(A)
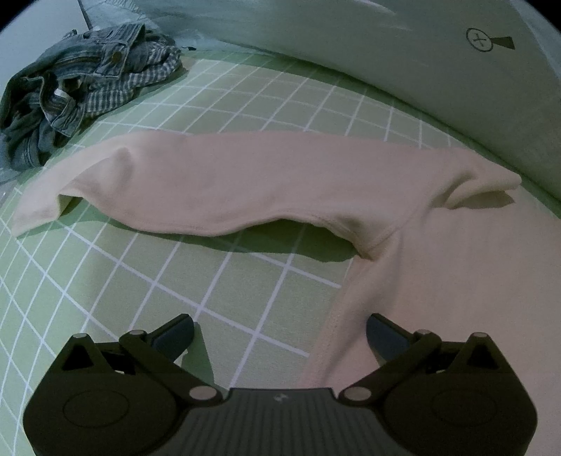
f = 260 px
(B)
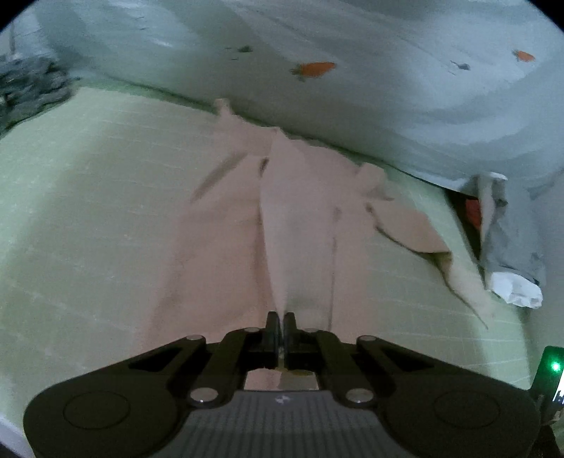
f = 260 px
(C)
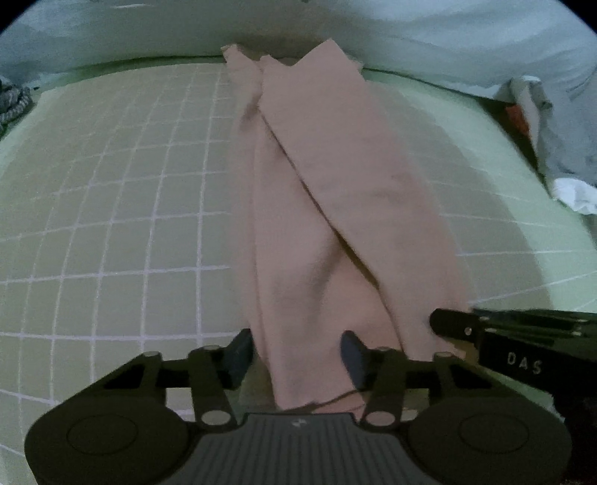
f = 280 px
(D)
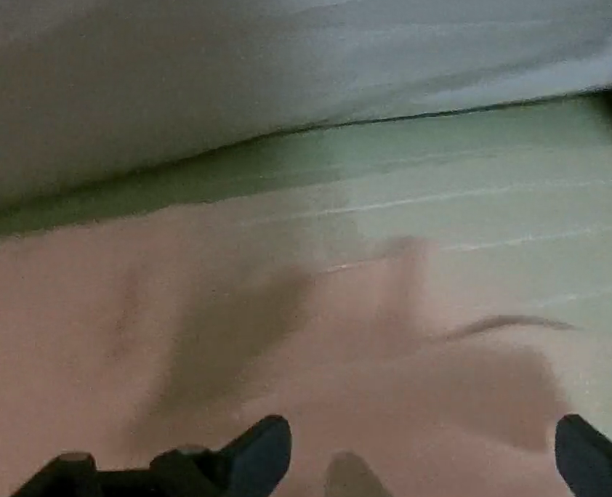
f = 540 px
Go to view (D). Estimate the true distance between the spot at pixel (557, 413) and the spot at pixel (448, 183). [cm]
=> approximately 16.4 cm
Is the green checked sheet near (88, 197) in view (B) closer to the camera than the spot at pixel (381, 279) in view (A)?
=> no
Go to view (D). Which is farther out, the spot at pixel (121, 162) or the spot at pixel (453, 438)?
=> the spot at pixel (121, 162)
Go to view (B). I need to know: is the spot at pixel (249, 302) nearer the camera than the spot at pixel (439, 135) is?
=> yes
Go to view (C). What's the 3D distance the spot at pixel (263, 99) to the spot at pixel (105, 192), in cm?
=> approximately 18.9 cm
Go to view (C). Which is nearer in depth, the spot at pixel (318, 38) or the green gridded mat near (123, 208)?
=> the green gridded mat near (123, 208)
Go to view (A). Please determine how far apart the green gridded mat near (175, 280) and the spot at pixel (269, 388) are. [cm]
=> approximately 9.1 cm
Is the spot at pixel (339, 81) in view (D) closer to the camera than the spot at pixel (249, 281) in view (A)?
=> no
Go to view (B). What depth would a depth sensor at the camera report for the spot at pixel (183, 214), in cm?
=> approximately 28.4 cm
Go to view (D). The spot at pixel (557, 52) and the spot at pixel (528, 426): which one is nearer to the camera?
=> the spot at pixel (528, 426)
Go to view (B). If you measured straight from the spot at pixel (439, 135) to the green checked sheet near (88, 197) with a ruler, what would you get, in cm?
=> approximately 66.6 cm
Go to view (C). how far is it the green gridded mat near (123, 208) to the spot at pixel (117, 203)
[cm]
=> approximately 1.0 cm
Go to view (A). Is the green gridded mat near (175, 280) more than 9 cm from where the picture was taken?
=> yes
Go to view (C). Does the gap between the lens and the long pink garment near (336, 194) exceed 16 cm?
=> yes
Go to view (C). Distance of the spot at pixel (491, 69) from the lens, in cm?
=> approximately 35.3 cm
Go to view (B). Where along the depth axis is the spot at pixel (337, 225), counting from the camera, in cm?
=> approximately 36.9 cm
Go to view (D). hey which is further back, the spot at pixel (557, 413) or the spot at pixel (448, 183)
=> the spot at pixel (448, 183)
